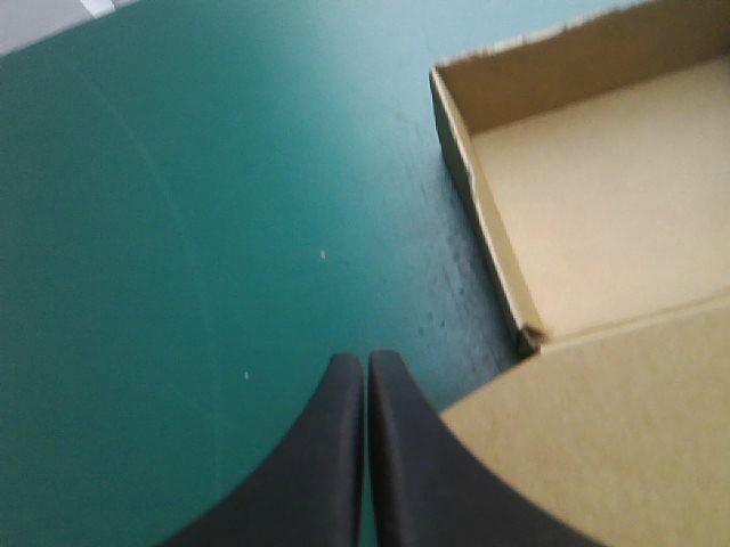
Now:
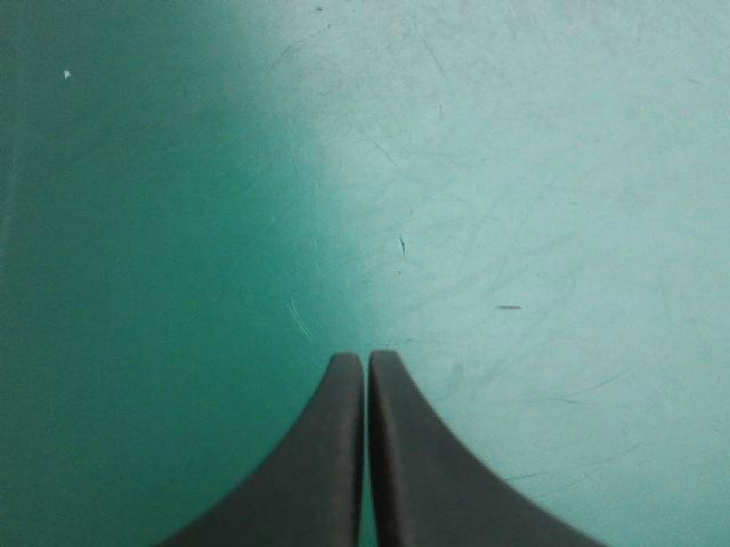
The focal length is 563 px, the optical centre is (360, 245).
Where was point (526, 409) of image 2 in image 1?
out of view
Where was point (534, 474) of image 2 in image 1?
out of view
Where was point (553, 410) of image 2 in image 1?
out of view
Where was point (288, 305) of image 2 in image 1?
out of view
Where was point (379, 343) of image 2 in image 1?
out of view
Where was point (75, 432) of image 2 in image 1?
out of view
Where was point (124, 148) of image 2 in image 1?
hidden
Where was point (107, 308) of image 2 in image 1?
out of view
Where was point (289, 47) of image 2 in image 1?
hidden
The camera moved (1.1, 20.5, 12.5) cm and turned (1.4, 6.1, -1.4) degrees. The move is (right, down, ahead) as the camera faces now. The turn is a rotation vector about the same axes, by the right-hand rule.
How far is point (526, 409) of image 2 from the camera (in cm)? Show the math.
Match in image 1: out of view, so can't triangulate
Depth by eye: about 21.8 cm
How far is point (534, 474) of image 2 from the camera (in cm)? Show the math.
Match in image 1: out of view, so can't triangulate
Depth by eye: about 21.1 cm
